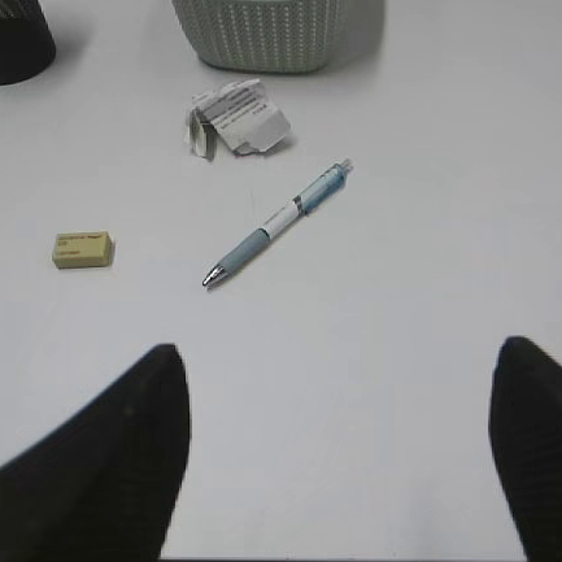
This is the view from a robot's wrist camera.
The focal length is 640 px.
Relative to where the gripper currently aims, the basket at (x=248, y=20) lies 2.5 inches to the left and 1.4 inches up.
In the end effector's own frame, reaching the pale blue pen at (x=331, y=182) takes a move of 0.1 inches to the left, 2.6 inches down and 13.1 inches forward.
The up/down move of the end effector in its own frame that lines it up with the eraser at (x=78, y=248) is 3.5 inches down.
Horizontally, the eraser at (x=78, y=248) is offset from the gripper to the left.
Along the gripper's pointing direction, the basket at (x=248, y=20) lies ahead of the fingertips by 16.4 inches.
